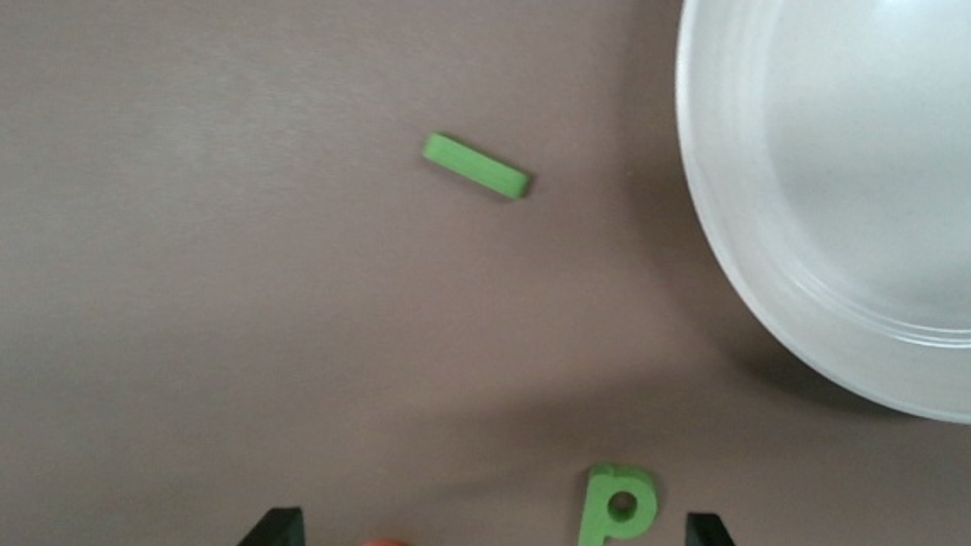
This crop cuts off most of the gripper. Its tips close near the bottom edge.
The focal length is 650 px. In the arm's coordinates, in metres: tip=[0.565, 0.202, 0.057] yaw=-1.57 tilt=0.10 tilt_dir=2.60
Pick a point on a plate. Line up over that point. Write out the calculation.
Plate: pixel (879, 36)
Where the gripper would land: (518, 429)
Gap right in the image ≈ 0.108 m
Gap up in the image ≈ 0.125 m
Image right, in the arm's axes = (cos(yaw), sin(yaw)) = (cos(-1.57), sin(-1.57)) = (0.001, -1.000)
Image up, in the arm's axes = (-sin(yaw), cos(yaw)) = (1.000, 0.001)
Move = gap right × image right + gap up × image up = 0.108 × (0.001, -1.000) + 0.125 × (1.000, 0.001) = (0.125, -0.108) m
New position = tip + move = (0.565, 0.202) + (0.125, -0.108) = (0.690, 0.094) m
Length of the move = √(0.125² + (-0.108)²) = 0.165 m
Lined up before the move (within 0.02 m)? 0.165 ≥ 0.02, so no
